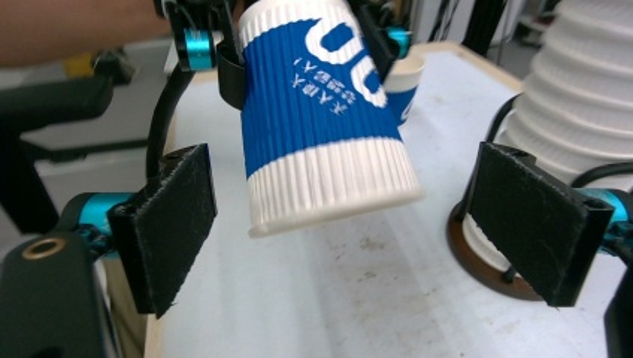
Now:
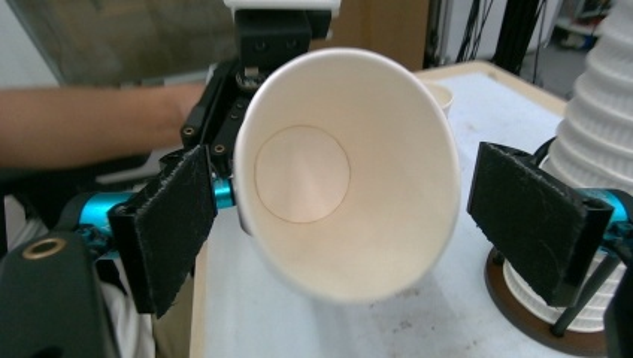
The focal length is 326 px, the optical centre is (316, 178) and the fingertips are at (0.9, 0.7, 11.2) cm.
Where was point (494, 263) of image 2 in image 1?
[455, 220]
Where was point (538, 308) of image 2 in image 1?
[492, 257]
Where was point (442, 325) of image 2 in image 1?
[404, 275]
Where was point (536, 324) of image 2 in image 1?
[490, 272]
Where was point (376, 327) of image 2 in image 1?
[342, 277]
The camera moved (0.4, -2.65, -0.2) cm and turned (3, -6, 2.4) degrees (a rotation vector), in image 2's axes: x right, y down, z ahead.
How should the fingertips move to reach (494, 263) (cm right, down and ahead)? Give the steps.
Same point in image 1: (455, 220)
Lens distortion: small
Corrected for the turn = (455, 220) rotated by (-3, 6, -2.4) degrees = (501, 233)
Disparity in y = 233 − 263 = -30 px
Pixels from centre = 233 − 178 = 55 px
Depth = (focal length × move down − pixels from centre × move ahead) / disparity = (326 × (-2.65) − 55 × (-0.2)) / (-30) = (-863.9 − (-11)) / (-30) = -852.9 / (-30) = 28.4 cm
Right of the camera ≈ 15.7 cm
Down from the camera ≈ 7.5 cm
From the fingertips = (right, down, depth) − fingertips = (15.7, 7.5, 28.4) − (0.9, 0.7, 11.2) = (14.8, 6.8, 17.2) cm
Between the fingers? no
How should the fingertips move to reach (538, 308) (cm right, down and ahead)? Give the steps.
Same point in image 1: (492, 257)
Lens distortion: small
Corrected for the turn = (492, 257) rotated by (-3, 6, -2.4) degrees = (546, 272)
Disparity in y = 272 − 308 = -36 px
Pixels from centre = 272 − 178 = 94 px
Depth = (focal length × move down − pixels from centre × move ahead) / disparity = (326 × (-2.65) − 94 × (-0.2)) / (-36) = (-863.9 − (-18.8)) / (-36) = -845.1 / (-36) = 23.5 cm
Right of the camera ≈ 16.2 cm
Down from the camera ≈ 9.5 cm
From the fingertips = (right, down, depth) − fingertips = (16.2, 9.5, 23.5) − (0.9, 0.7, 11.2) = (15.3, 8.8, 12.3) cm
Between the fingers? no
